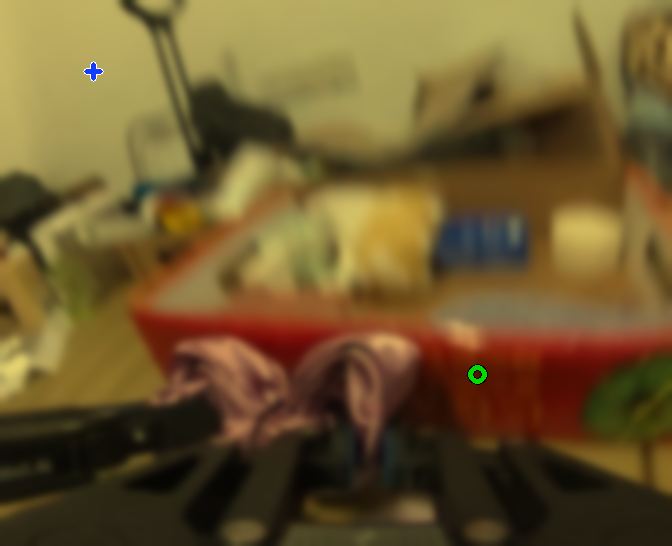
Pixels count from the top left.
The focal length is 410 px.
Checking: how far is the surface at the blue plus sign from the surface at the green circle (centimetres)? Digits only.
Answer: 146.7
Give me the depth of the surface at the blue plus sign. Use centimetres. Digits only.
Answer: 108.3
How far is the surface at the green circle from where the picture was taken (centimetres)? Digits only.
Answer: 15.2
